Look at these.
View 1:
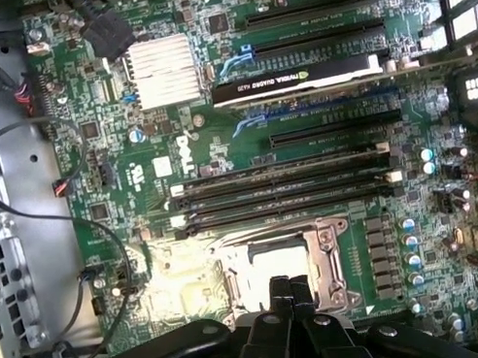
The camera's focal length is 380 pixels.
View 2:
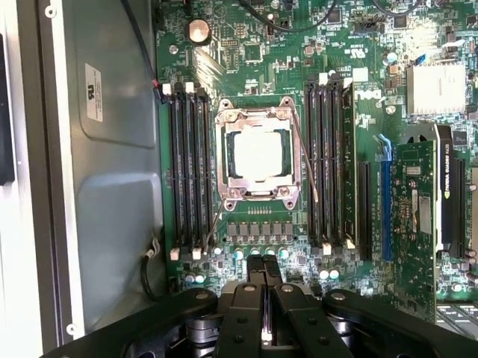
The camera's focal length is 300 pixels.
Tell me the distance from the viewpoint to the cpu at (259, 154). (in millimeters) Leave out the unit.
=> 265
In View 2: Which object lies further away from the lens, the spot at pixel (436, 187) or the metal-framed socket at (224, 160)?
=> metal-framed socket at (224, 160)
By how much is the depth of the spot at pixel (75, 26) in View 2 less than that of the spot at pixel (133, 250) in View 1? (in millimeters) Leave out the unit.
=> 136
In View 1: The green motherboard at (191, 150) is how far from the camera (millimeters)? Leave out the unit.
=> 274
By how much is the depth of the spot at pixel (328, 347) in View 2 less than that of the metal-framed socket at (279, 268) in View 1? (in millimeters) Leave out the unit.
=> 197
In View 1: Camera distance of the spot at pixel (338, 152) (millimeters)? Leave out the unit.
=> 263
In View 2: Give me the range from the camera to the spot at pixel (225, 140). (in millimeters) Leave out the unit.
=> 268
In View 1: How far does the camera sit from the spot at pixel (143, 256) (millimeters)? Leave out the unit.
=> 285
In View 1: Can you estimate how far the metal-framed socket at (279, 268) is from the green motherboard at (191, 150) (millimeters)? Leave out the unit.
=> 104
